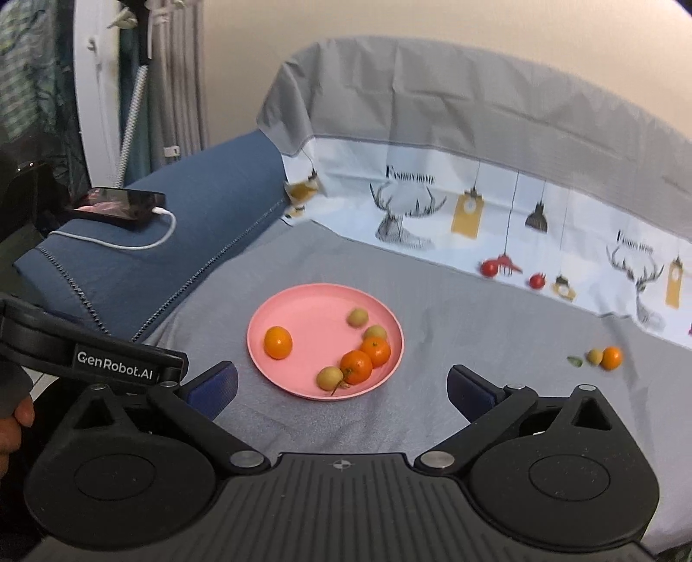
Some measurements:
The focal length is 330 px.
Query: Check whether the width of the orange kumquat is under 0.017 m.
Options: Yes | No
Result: No
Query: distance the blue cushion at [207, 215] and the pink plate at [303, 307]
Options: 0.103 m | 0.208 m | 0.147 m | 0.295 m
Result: 0.208 m
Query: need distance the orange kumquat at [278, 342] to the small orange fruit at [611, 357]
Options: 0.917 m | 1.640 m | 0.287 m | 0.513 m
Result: 0.513 m
